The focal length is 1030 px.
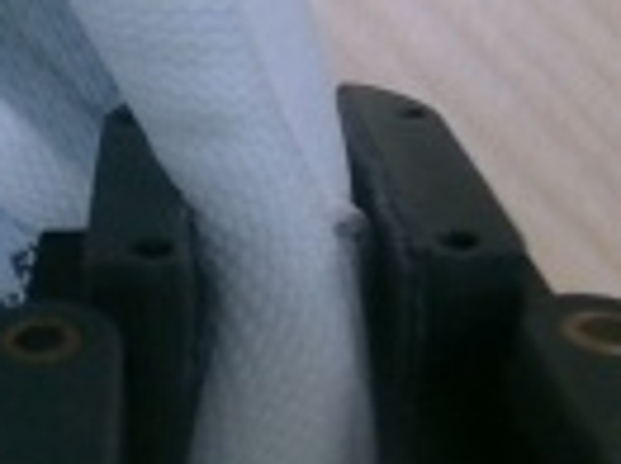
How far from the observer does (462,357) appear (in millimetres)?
82

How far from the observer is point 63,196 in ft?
0.385

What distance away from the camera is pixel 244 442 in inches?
3.25

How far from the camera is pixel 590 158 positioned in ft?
0.554

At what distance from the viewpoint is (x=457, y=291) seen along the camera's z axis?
80 mm

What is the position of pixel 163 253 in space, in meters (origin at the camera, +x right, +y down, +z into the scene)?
(-0.012, 0.002, 0.080)

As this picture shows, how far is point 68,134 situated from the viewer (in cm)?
12.4

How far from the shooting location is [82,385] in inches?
2.65

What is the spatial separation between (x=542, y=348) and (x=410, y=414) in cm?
1.4

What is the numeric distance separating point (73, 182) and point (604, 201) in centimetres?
9.1

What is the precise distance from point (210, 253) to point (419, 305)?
1.8 cm

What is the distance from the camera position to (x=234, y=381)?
3.32 inches

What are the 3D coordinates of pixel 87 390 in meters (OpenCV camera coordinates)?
(-0.014, 0.010, 0.067)

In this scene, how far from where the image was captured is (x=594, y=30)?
0.538 feet

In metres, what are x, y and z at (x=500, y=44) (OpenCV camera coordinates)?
(0.029, -0.029, 0.162)

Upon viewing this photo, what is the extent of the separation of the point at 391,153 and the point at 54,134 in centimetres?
4.9

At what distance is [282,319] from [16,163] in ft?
0.166
